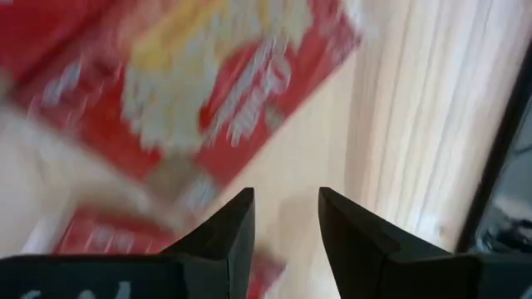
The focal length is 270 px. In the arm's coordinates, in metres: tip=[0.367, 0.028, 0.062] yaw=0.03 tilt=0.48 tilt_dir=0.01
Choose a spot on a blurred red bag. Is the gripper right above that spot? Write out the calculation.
Blurred red bag: at (208, 91)
Going straight down, the gripper lands at: (235, 149)
Gap right in the image ≈ -0.014 m
Gap up in the image ≈ 0.034 m
Image right, in the arm's axes = (cos(yaw), sin(yaw)) = (cos(0.03), sin(0.03)) = (1.000, 0.030)
Image up, in the arm's axes = (-sin(yaw), cos(yaw)) = (-0.030, 1.000)
Move = gap right * image right + gap up * image up = -0.014 * (1.000, 0.030) + 0.034 * (-0.030, 1.000) = (-0.015, 0.034) m
Target = tip + move = (0.367, 0.028) + (-0.015, 0.034) = (0.352, 0.062) m
Distance to move = sqrt((-0.015)^2 + 0.034^2) = 0.037 m
Lined up (within 0.02 m)? 0.037 >= 0.02, so no
